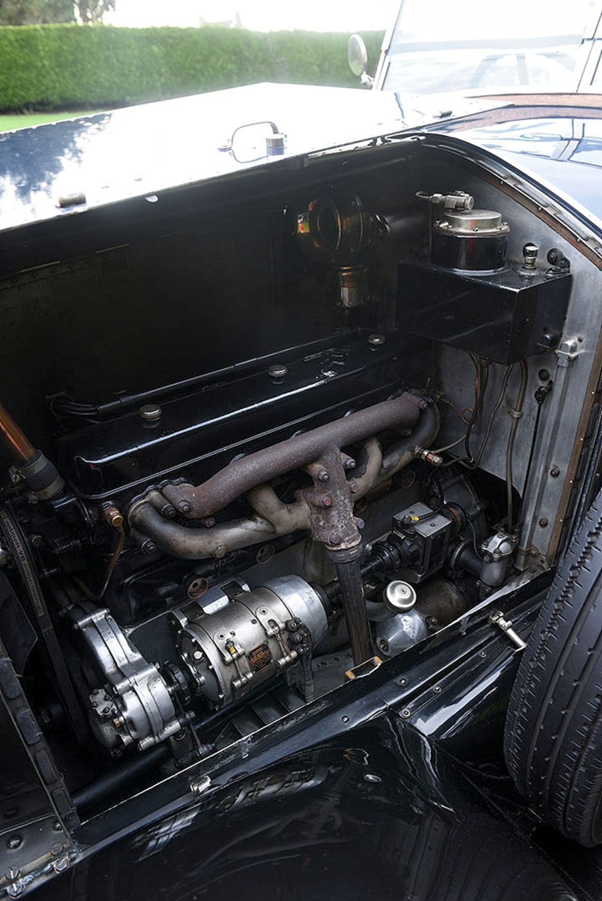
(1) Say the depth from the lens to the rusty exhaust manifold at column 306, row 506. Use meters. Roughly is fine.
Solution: 1.48 meters.
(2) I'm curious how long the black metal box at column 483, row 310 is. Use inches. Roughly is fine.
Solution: 10 inches.
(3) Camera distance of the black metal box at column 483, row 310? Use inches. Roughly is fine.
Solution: 56 inches.
